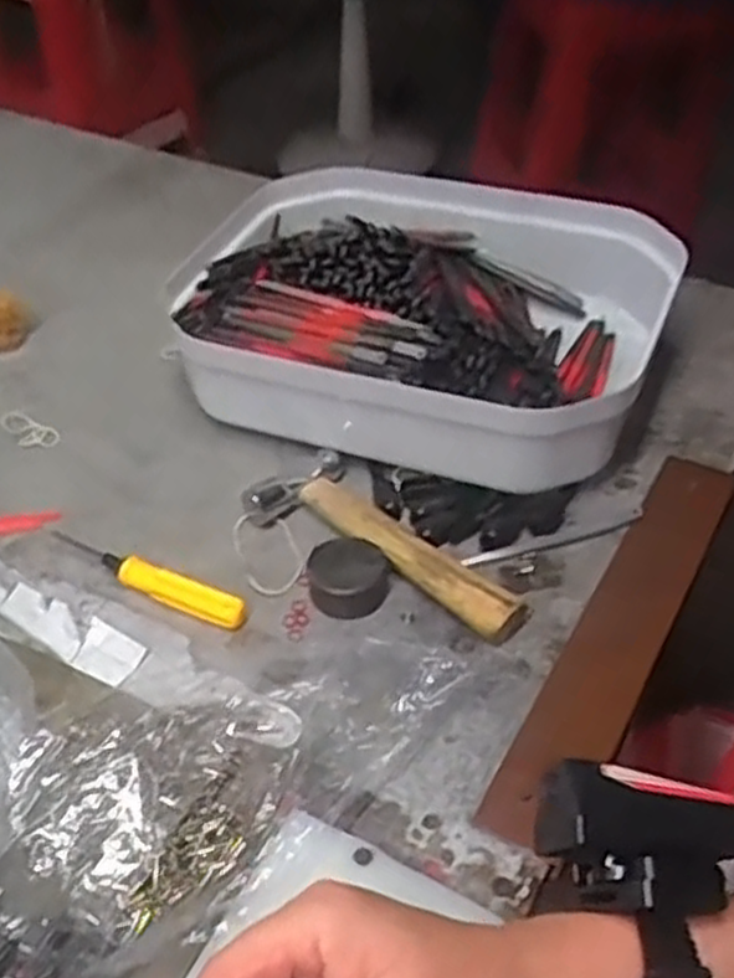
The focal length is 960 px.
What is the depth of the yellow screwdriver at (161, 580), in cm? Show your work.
Edges: (53, 534), (246, 612)
Physical size across the view ≈ 10.5 cm
Size in pixels = sqrt((246 - 53)^2 + (612 - 534)^2) = 208 px
Depth = focal length * physical size / size in pixels = 960 * 10.5 / 208 = 48.5 cm
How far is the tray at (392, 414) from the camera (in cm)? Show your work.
Edges: (172, 275), (642, 381)
Physical size across the view ≈ 28.8 cm
Size in pixels = sqrt((642 - 172)^2 + (381 - 275)^2) = 482 px
Depth = focal length * physical size / size in pixels = 960 * 28.8 / 482 = 57.4 cm
